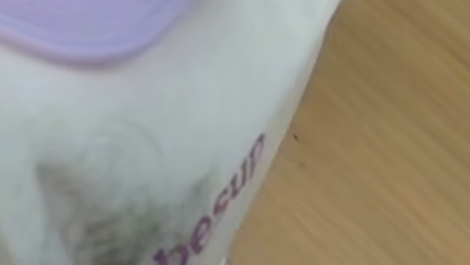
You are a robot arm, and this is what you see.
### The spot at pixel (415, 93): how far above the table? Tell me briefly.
It's 0.0 cm up.

